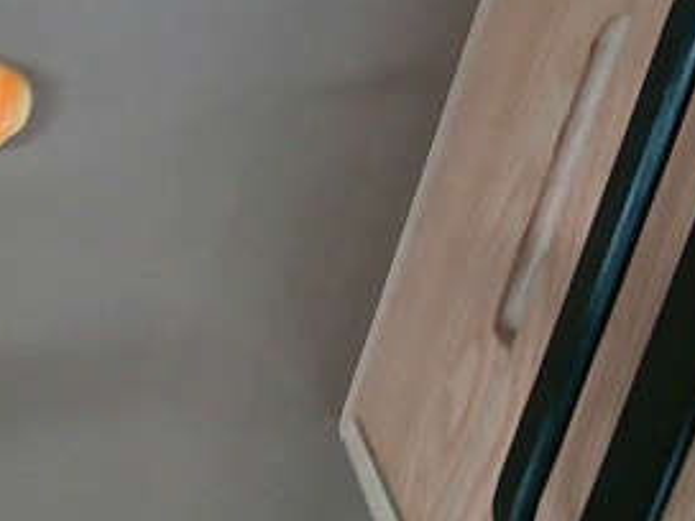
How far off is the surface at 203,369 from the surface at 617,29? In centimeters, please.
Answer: 27.1 centimeters
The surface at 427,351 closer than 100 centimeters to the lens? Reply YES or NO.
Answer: YES
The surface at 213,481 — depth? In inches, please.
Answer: 20.7 inches
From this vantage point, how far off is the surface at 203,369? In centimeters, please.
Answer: 50.8 centimeters
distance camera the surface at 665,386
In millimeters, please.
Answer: 263 millimeters
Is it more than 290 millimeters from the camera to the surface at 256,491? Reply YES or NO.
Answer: YES
